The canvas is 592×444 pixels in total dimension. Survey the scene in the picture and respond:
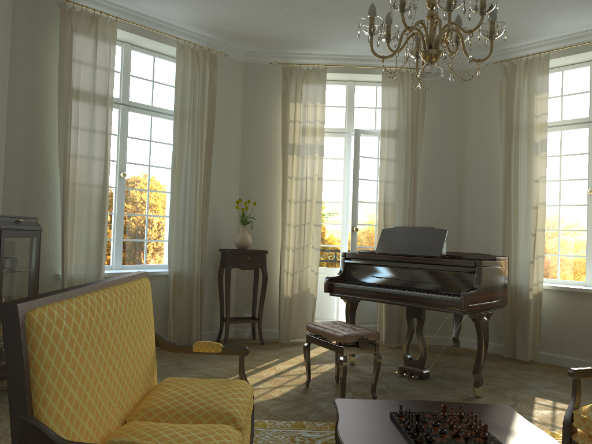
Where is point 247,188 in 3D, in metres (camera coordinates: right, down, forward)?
(-0.62, -0.43, 6.50)

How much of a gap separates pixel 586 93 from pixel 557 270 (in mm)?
2036

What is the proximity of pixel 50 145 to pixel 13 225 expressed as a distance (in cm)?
133

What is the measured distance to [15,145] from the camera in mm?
4671

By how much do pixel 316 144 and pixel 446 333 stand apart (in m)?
2.89

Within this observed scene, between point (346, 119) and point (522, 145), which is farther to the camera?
point (346, 119)

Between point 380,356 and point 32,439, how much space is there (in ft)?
10.1

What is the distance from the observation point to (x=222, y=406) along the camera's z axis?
2196mm

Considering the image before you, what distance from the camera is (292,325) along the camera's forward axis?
6.32 m

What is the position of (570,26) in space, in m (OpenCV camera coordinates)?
(2.87, -2.05, 5.36)

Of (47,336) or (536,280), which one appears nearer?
(47,336)

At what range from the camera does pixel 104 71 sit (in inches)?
199

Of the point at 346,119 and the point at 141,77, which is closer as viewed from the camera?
the point at 141,77

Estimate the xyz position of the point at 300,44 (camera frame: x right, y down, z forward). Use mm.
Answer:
(59, -2127, 6133)

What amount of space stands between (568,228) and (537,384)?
2009mm

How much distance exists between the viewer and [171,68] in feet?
20.2

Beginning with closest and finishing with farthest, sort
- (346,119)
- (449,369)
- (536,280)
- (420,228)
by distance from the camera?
(420,228) → (449,369) → (536,280) → (346,119)

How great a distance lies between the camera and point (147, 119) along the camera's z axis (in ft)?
19.5

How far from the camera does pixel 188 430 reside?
1884 mm

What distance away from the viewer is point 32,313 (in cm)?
151

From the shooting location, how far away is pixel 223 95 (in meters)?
6.32

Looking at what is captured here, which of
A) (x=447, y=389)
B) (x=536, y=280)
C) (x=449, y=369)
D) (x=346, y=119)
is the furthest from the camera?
(x=346, y=119)

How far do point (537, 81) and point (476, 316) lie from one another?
3.00 meters
